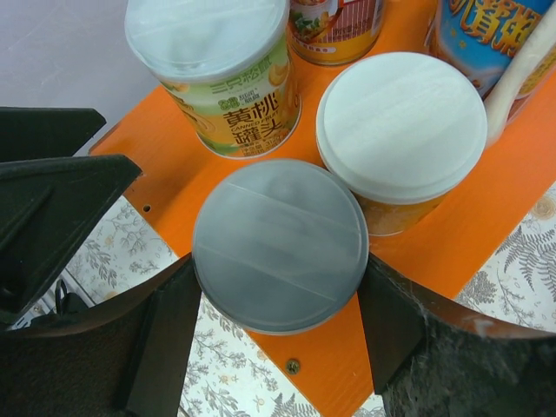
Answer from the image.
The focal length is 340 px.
Prompt: Distance of the white-lidded orange can at pixel x=401, y=122 from the lens? (in centimetres)
Response: Depth: 13.0 cm.

Prompt: Is the short pale-lidded can at pixel x=280, y=245 located more distant from the camera compared to the surface at x=152, y=235? Return a boolean.
Response: False

Prompt: How far away does the surface at x=54, y=15 sit from the point where this was shot? (in centimetres)
Response: Close to 48.7 cm.

